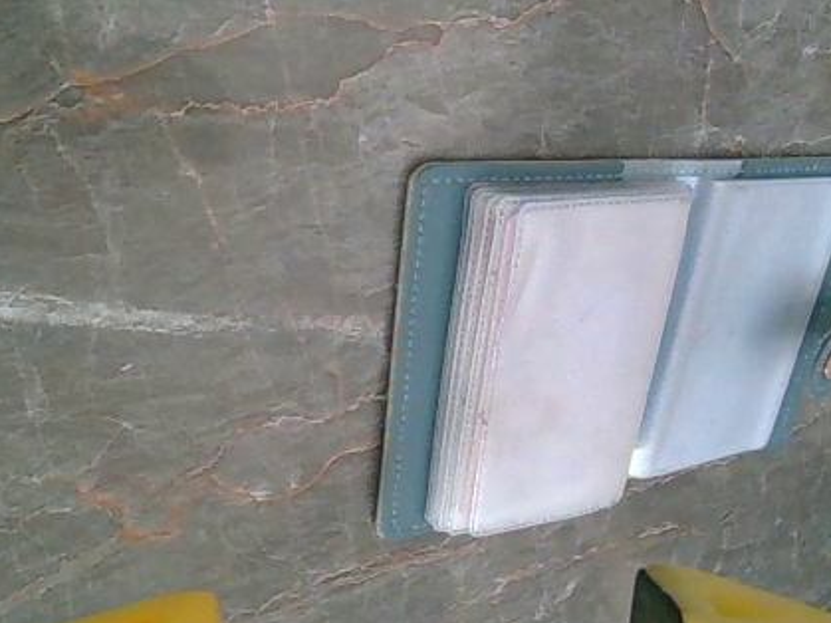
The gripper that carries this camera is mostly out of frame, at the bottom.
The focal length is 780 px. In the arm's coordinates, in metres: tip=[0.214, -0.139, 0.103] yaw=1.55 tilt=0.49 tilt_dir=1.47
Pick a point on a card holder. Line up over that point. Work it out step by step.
Card holder: at (607, 320)
Where the gripper would land: (220, 300)
Gap right in the image: about 0.090 m
Gap up in the image: about -0.020 m
Image right, in the arm's axes = (cos(yaw), sin(yaw)) = (cos(1.55), sin(1.55)) = (0.021, 1.000)
Image up, in the arm's axes = (-sin(yaw), cos(yaw)) = (-1.000, 0.021)
Move = gap right * image right + gap up * image up = 0.090 * (0.021, 1.000) + (-0.020) * (-1.000, 0.021) = (0.022, 0.090) m
Target = tip + move = (0.214, -0.139) + (0.022, 0.090) = (0.236, -0.049) m
Distance to move = sqrt(0.022^2 + 0.090^2) = 0.093 m
Already lined up (within 0.02 m)? 0.093 >= 0.02, so no
